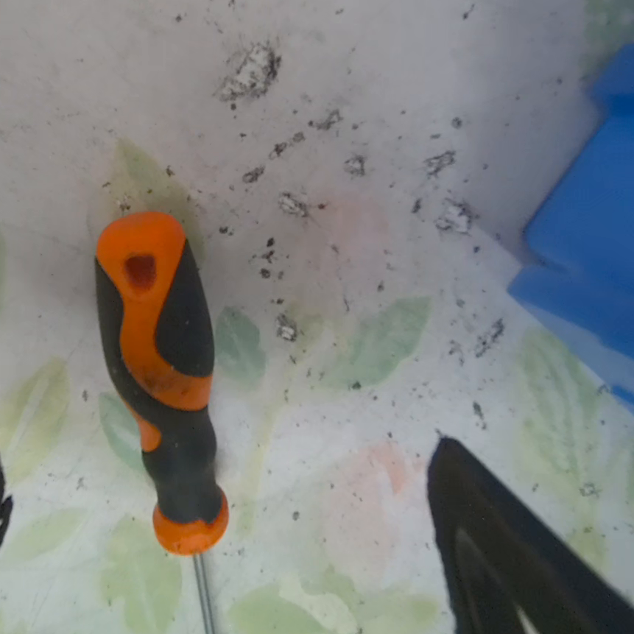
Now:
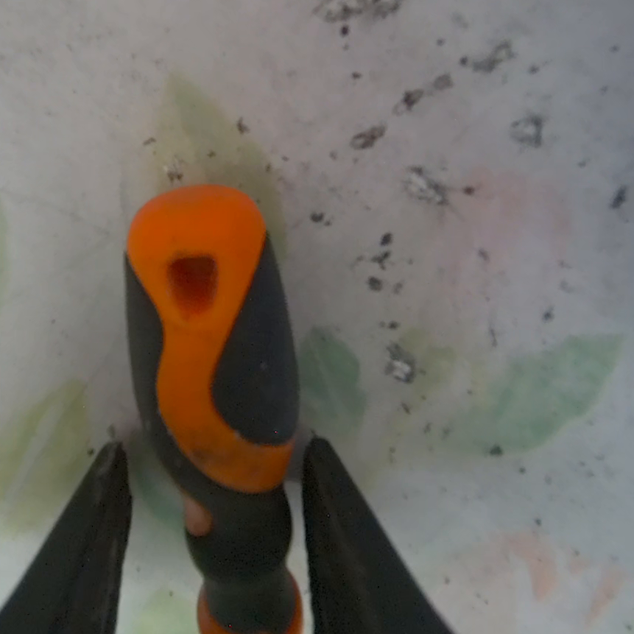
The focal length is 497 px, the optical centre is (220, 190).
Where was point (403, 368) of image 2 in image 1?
[288, 331]
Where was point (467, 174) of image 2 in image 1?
[320, 196]
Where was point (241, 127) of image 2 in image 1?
[169, 172]
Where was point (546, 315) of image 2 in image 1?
[379, 287]
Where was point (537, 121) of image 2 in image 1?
[361, 159]
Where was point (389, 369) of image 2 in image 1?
[279, 332]
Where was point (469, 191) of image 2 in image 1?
[322, 207]
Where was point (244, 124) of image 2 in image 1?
[170, 169]
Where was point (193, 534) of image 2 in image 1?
[147, 451]
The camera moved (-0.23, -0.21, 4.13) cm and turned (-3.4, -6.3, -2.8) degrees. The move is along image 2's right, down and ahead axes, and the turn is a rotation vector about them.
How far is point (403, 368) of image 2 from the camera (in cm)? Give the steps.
In image 1: (288, 331)
Lens distortion: small, but non-square pixels can throw off triangulation
Depth ≈ 9.4 cm
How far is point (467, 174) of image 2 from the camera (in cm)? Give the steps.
In image 1: (320, 196)
Lens distortion: small
Corrected for the turn = (320, 196) rotated by (3.4, 6.3, 2.8) degrees = (379, 173)
Disparity in x = 379 - 467 = -88 px
Pixels from centre = 379 - 220 = 159 px
Depth = (focal length · move right - pixels from centre · move ahead) / disparity = (497 · (-0.23) - 159 · 4.13) / (-88) = (-114.31 - 656.67) / (-88) = -770.98 / (-88) = 8.8 cm
